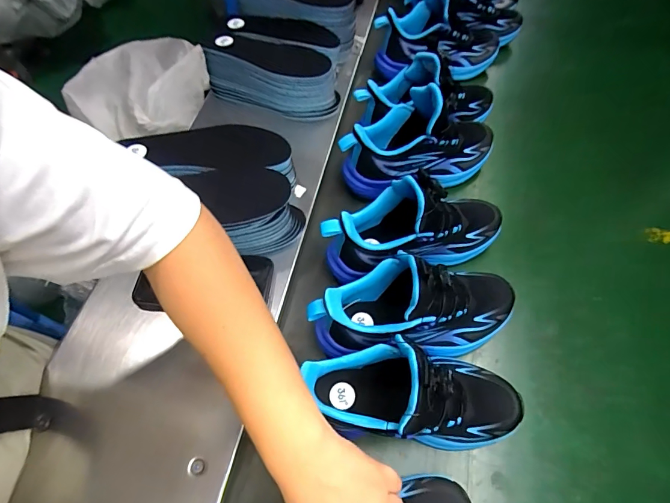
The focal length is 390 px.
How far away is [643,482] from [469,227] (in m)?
0.326

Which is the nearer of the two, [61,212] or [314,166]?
[61,212]

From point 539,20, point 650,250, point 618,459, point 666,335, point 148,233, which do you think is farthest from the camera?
point 539,20

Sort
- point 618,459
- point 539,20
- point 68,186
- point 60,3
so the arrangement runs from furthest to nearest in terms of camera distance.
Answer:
point 60,3, point 539,20, point 618,459, point 68,186

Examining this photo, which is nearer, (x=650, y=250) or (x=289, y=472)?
(x=289, y=472)

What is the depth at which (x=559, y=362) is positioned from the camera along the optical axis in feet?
1.546

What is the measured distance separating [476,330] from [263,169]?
315mm

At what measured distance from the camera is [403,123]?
0.571 metres

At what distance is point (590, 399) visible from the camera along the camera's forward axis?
0.448 metres

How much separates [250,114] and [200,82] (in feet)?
1.898

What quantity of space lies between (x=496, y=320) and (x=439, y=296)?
116mm

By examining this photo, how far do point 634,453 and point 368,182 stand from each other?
1.468 feet

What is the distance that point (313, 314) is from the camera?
1.301ft

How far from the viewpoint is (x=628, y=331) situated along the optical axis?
494 mm

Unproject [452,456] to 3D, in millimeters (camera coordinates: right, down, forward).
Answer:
(126, 220, 417)

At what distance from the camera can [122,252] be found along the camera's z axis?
254mm

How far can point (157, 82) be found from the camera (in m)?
1.097

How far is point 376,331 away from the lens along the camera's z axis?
0.400m

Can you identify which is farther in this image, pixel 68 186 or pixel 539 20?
pixel 539 20

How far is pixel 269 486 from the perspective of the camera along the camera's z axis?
1.329ft

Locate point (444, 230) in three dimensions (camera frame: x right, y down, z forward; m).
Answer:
(0.132, -0.026, 0.466)

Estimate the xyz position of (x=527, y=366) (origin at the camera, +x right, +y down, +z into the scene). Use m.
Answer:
(0.233, 0.139, 0.469)

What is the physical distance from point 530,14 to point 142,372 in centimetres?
108.6
